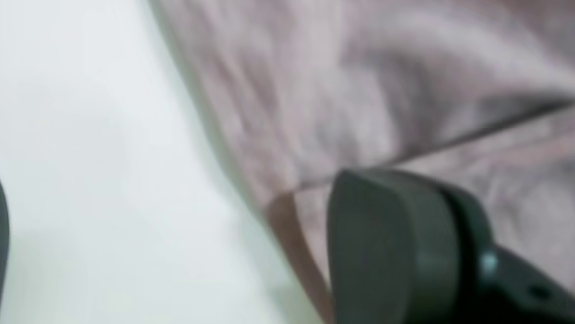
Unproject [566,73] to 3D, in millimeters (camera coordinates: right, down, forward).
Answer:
(89, -27, 209)

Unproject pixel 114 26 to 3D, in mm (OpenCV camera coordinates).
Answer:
(-72, -56, 231)

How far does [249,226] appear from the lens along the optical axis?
0.221 metres

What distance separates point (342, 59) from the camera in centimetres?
21.7

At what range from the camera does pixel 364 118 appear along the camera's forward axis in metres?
0.216

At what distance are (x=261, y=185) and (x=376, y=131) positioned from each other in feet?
0.151

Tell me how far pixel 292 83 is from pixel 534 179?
89mm

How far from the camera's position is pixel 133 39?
230mm

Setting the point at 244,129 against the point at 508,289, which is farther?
the point at 244,129

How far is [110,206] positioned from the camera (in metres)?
0.230

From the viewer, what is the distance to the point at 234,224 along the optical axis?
0.222 m

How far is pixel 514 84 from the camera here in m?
0.209

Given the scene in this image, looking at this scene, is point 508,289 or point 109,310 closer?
point 508,289

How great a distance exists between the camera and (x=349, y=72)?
0.711 feet

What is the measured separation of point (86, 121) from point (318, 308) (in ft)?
0.405

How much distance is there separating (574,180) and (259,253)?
0.360ft

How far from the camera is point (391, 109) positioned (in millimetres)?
214

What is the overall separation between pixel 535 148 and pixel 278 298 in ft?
0.337

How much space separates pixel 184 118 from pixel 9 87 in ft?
0.274

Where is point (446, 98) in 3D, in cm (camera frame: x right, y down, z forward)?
(5.3, -2.1, 21.1)
